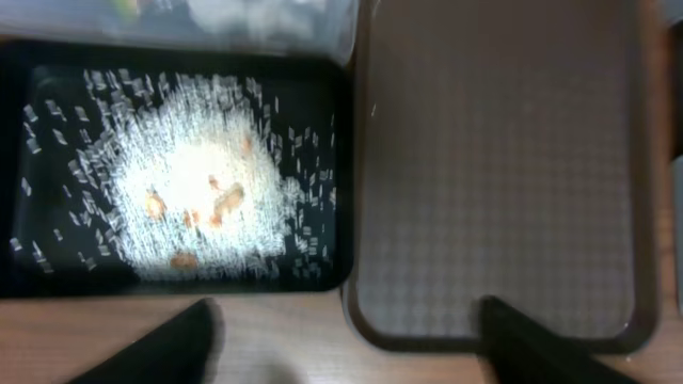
Prompt: how far do the fingers have to go forward to get to the black tray at 44,67
(in centimeters) Tell me briefly.
Response: 22.2 cm ahead.

Prompt: distance left right from fingers to the black tray at 44,67? (in centimeters) Tell me briefly.
Response: About 24.2 cm to the left, I think.

